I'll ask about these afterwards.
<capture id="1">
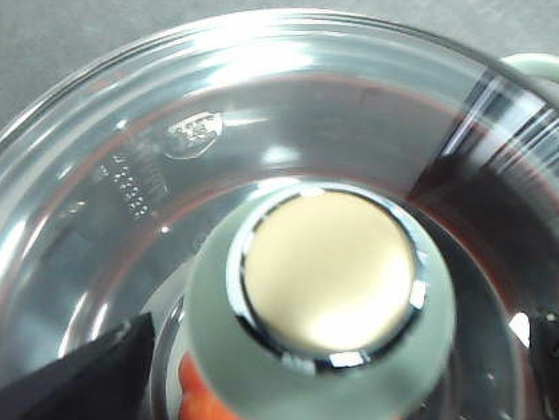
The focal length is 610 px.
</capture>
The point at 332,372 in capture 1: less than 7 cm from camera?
No
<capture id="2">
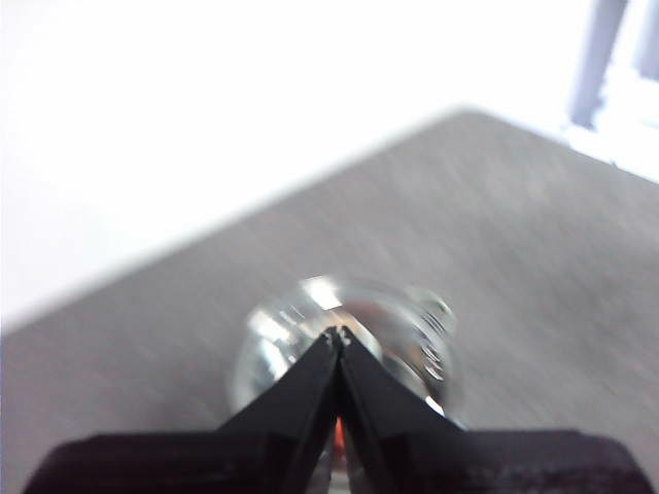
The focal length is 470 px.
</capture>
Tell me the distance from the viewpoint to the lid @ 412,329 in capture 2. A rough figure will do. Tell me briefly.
55 cm.
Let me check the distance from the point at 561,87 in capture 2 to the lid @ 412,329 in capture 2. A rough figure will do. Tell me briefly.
Roughly 130 cm in a straight line.
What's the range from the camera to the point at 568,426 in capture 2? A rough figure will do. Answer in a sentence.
It's 57 cm away.
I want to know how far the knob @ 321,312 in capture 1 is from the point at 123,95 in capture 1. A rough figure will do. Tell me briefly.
approx 13 cm
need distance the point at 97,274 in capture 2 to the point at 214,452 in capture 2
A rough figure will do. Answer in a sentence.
They're about 86 cm apart.
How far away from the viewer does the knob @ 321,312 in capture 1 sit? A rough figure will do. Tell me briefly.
Estimated at 14 cm.
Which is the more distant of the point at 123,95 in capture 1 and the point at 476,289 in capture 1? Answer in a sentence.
I'd go with the point at 476,289 in capture 1.
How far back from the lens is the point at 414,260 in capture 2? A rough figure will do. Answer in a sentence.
It's 82 cm away.
